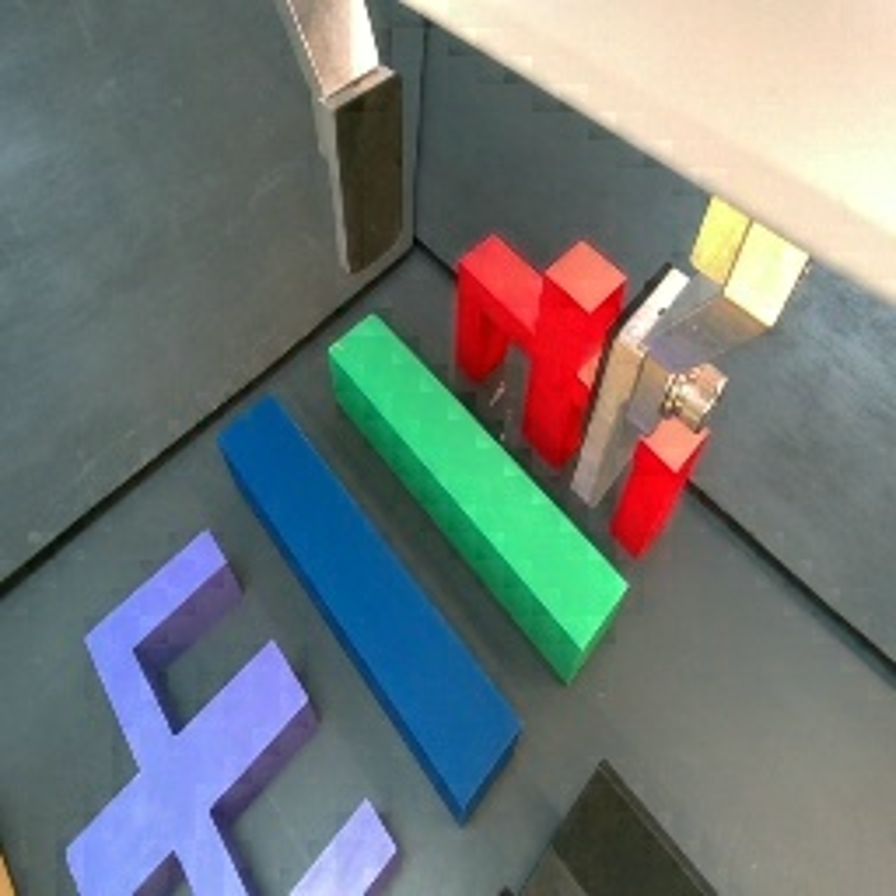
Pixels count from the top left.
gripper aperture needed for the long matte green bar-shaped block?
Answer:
4.9 cm.
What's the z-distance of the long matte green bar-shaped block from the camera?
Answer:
27.1 cm.
